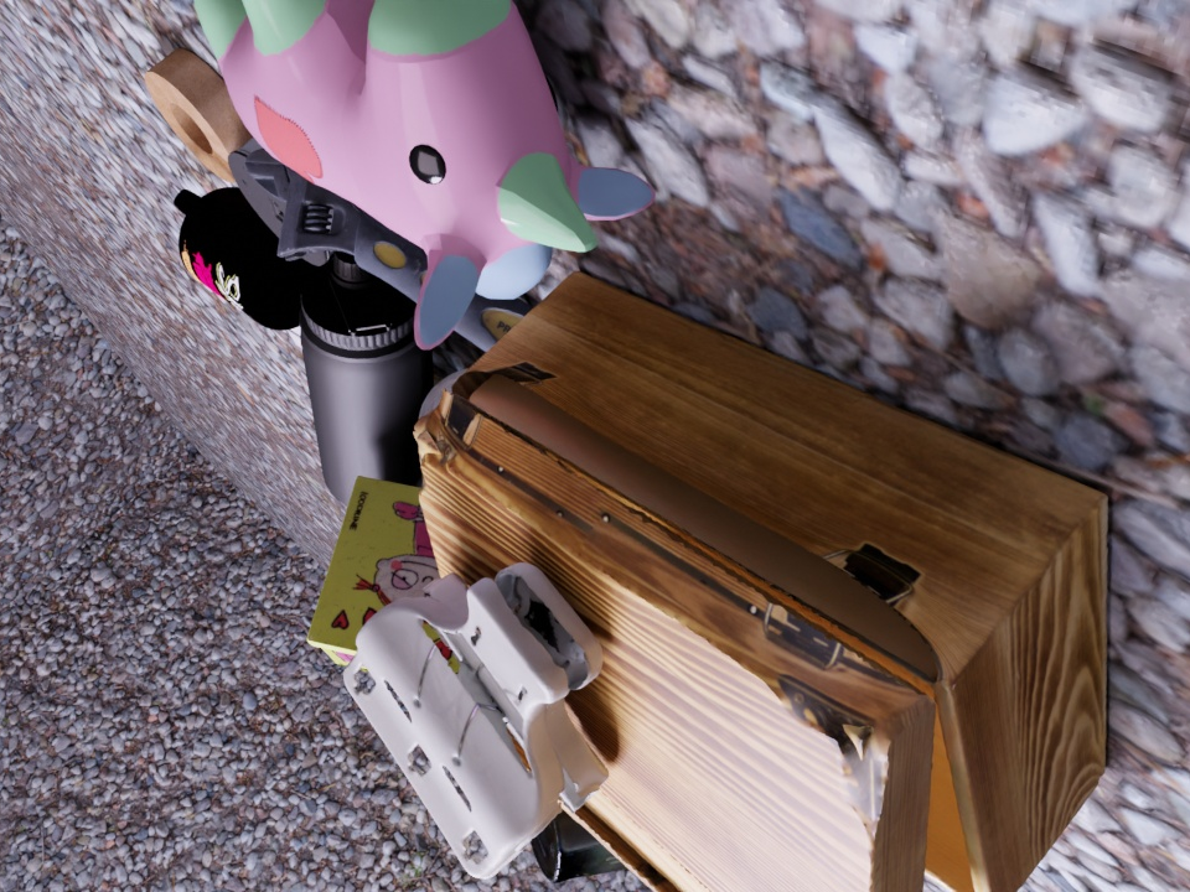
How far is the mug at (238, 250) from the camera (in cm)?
85.8
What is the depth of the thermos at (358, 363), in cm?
77.5
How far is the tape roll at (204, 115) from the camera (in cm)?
80.5
